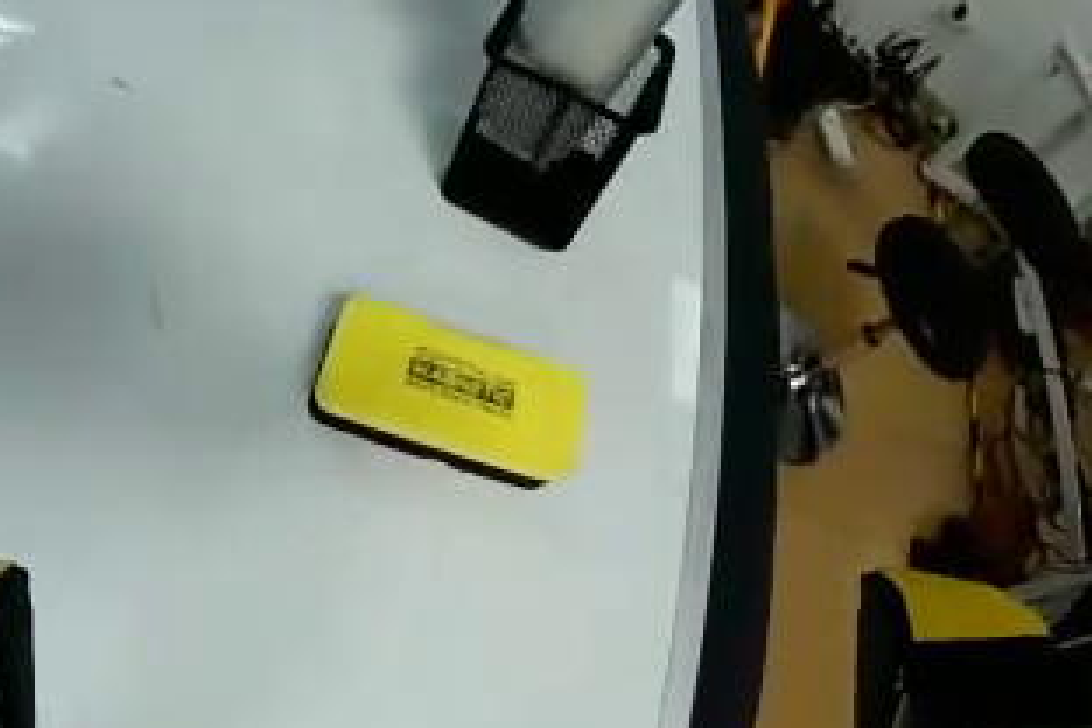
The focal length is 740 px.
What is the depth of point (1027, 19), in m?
2.105
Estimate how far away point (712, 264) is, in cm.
41.7
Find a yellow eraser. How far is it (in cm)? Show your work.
Position in the image: (407, 383)
Endpoints: (325, 352), (581, 438)
Span in the image = sqrt((581 - 325)^2 + (438 - 352)^2) = 270 px
True span: about 11.1 cm
Depth = focal length * true span / span in the image = 740 * 11.1 / 270 = 30.4 cm
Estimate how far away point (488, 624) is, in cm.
27.1
